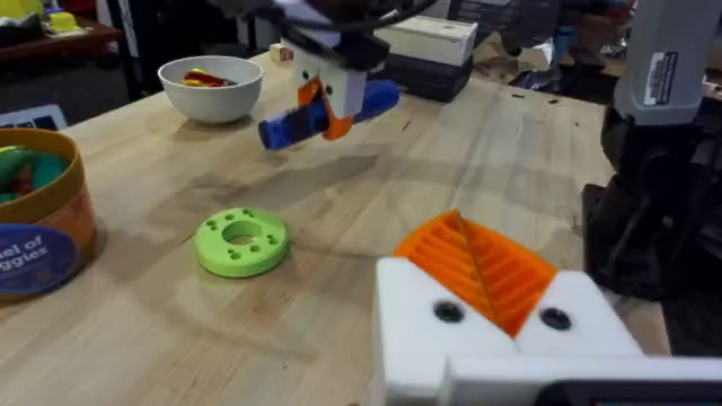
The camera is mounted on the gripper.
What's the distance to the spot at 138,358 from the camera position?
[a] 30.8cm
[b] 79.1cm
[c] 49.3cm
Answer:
[a]
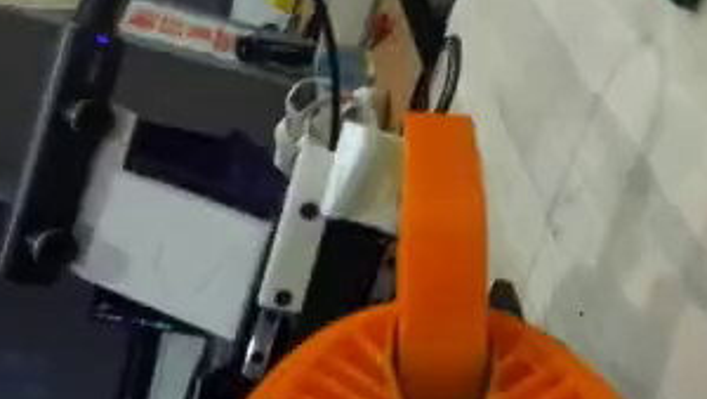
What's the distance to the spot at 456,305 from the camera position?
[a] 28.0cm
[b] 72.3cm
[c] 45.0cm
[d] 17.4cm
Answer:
[d]
